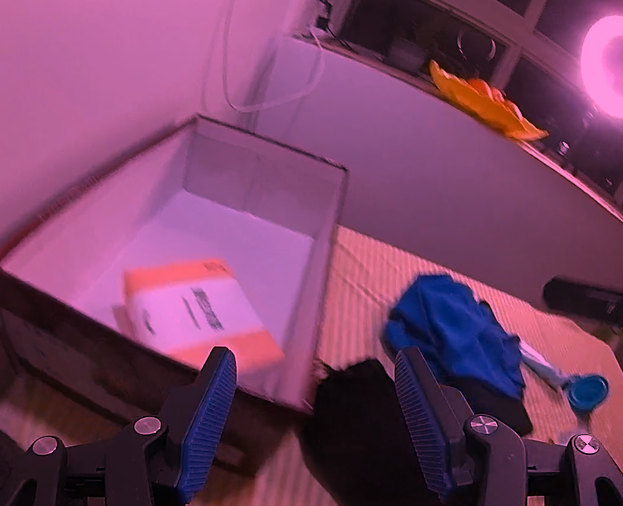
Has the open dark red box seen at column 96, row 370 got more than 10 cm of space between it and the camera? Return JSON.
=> {"estimate": true}
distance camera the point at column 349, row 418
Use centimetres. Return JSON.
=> {"estimate_cm": 23.8}
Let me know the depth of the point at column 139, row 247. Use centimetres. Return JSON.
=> {"estimate_cm": 33.1}
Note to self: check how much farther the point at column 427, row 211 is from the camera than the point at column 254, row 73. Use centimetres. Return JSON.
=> {"estimate_cm": 15.9}
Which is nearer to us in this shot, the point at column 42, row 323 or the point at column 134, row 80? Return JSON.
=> {"estimate": "point at column 42, row 323"}
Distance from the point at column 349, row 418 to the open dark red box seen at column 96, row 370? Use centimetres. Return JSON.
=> {"estimate_cm": 16.8}
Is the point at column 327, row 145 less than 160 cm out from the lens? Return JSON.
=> {"estimate": true}
